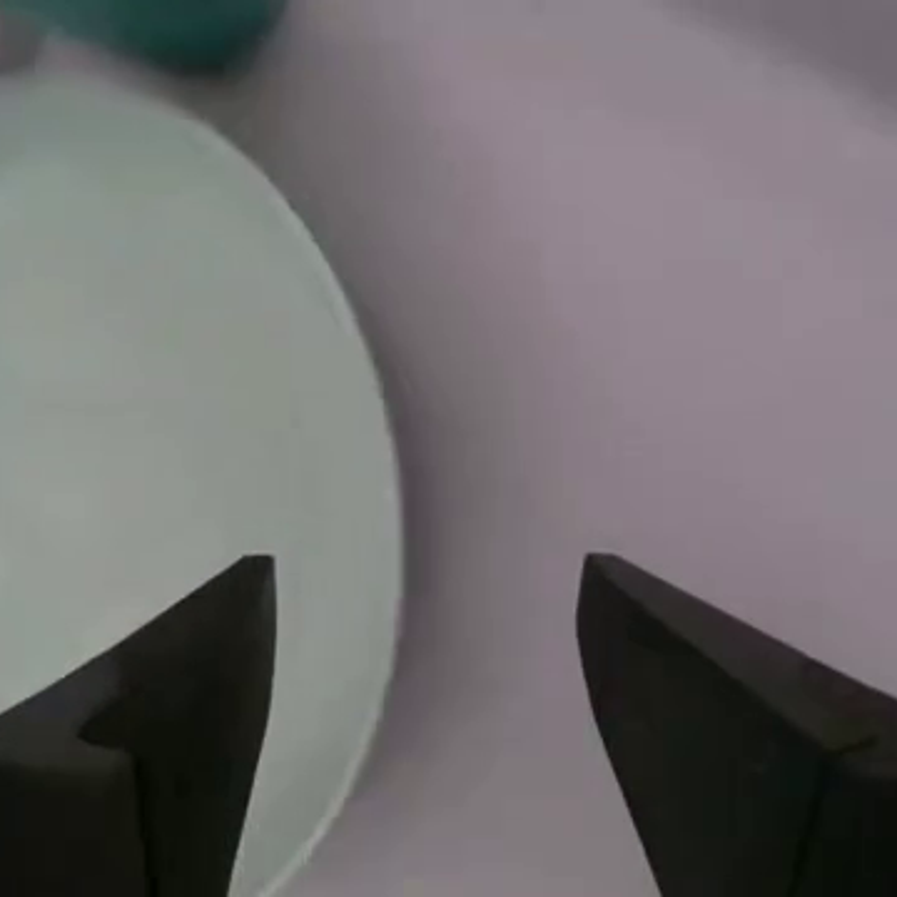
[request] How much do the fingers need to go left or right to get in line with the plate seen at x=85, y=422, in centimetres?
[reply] left by 10.0 centimetres
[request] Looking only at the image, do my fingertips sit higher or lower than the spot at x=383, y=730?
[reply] higher
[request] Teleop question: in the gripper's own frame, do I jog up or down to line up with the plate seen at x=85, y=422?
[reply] down
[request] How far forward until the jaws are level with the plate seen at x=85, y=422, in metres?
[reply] 0.156 metres
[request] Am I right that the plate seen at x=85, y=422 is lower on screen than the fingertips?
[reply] no
